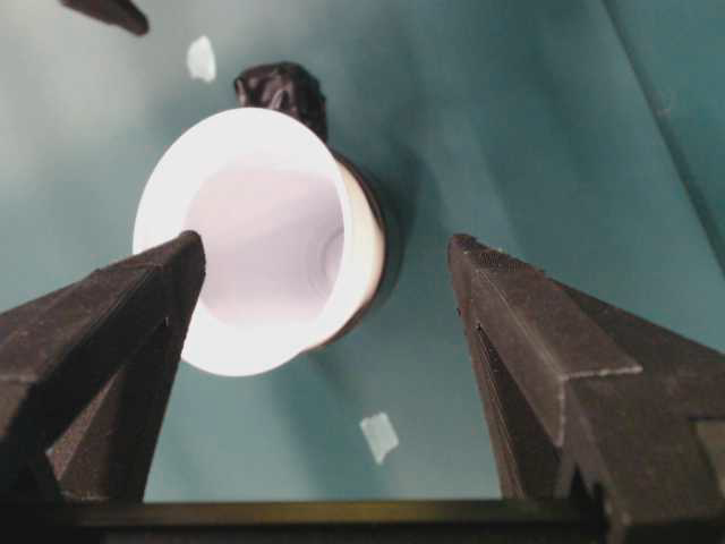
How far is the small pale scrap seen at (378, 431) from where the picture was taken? Approximately 31 cm.
